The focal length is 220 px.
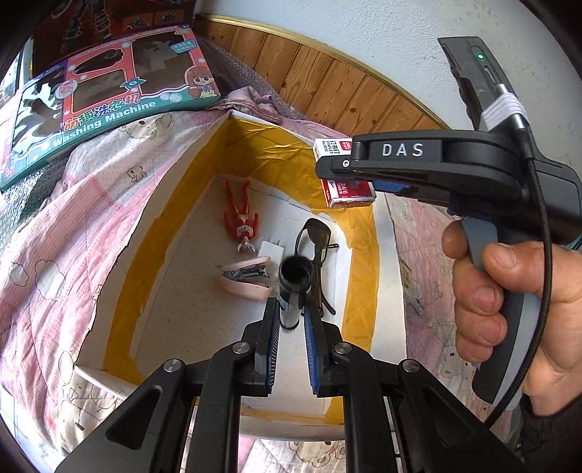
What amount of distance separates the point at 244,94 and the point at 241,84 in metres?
0.110

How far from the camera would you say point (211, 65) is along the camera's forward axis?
42.2 cm

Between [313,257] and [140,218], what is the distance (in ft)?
0.753

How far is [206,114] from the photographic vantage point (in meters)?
0.373

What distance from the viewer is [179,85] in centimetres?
31.1

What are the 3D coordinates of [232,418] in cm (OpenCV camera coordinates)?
(-1.7, 4.9, 4.9)

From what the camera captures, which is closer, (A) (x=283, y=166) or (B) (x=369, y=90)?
(A) (x=283, y=166)

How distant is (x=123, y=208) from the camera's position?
0.246 meters

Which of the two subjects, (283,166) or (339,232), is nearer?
(283,166)

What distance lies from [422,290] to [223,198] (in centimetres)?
40.1

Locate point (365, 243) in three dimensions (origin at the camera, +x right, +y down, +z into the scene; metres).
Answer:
(0.095, -0.004, 0.275)

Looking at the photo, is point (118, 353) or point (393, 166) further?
point (118, 353)

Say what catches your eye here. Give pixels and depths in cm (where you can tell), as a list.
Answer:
- pink stapler (247, 280): 24.3 cm
- white plug (271, 249): 27.8 cm
- black marker (295, 280)

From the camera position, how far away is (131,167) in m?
0.265

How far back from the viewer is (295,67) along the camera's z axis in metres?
0.443

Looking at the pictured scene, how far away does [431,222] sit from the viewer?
0.554m

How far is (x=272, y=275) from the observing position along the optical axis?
10.33 inches

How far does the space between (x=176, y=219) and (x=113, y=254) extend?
102mm
